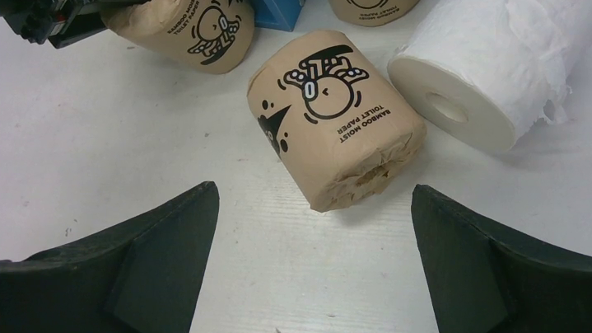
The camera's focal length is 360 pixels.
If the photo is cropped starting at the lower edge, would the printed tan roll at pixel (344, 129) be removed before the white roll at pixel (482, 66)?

Yes

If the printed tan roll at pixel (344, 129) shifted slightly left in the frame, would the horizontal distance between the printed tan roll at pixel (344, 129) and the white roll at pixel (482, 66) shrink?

No

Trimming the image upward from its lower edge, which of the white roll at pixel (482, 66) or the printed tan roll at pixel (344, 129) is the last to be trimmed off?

The white roll

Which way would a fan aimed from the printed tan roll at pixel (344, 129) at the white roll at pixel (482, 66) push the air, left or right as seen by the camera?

Right

